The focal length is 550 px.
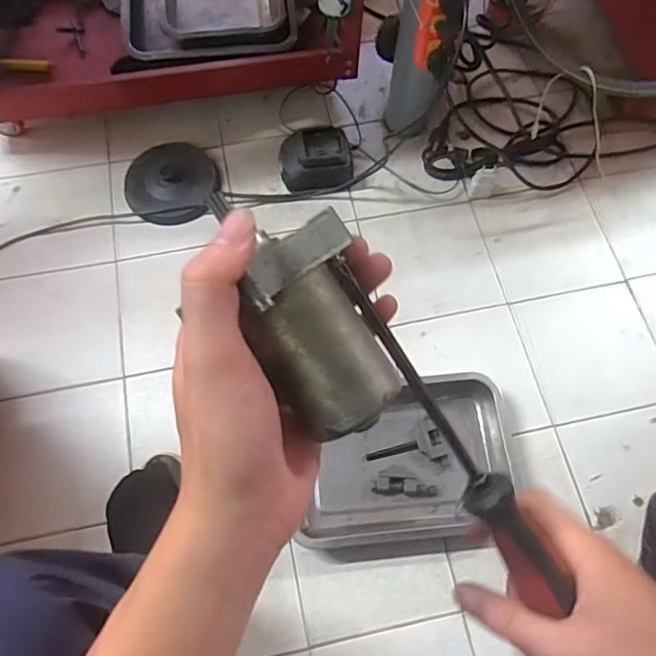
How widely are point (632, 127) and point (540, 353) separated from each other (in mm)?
486

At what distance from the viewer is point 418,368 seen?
85.7cm

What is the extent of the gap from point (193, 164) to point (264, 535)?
2.618 feet

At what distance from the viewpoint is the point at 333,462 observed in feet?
2.503

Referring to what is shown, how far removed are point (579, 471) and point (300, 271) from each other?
2.238 ft

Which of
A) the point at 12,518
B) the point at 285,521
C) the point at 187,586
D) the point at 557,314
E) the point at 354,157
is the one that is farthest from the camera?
the point at 354,157

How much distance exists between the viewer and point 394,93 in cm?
92.3

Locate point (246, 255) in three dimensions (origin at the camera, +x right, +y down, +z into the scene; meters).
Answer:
(-0.031, -0.028, 0.210)

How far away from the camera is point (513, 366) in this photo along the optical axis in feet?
2.726

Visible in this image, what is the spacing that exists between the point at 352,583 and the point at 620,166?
80.3 cm

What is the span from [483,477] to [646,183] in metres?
0.873

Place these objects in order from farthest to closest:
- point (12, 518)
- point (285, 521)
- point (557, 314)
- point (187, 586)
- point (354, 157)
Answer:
point (354, 157), point (557, 314), point (12, 518), point (285, 521), point (187, 586)

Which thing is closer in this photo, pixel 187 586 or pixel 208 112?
pixel 187 586

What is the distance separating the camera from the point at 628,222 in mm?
913

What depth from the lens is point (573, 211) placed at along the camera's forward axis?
0.914 m

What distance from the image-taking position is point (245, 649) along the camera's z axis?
2.216ft

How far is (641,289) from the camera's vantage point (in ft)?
2.852

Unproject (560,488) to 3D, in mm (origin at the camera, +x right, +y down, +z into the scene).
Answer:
(319, 220, 757)

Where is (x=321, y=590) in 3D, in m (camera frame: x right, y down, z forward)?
(-0.009, 0.337, 0.707)

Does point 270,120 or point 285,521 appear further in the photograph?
point 270,120

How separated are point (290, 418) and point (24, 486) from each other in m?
0.663

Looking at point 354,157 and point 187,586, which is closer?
point 187,586

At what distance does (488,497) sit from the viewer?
278 mm
